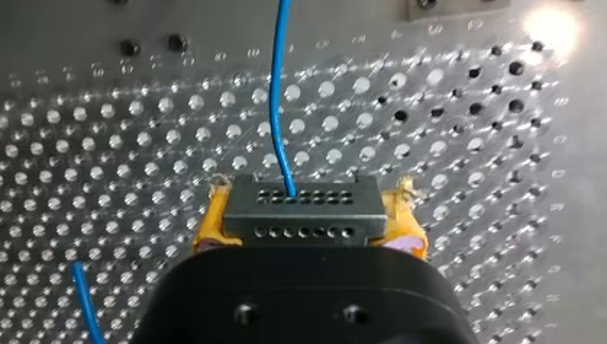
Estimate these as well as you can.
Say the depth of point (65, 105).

11.1 inches

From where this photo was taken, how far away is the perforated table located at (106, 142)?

11.2 inches

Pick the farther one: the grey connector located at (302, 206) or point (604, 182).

point (604, 182)

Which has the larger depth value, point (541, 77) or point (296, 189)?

point (541, 77)

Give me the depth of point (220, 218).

4.6 inches

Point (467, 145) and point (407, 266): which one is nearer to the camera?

point (407, 266)

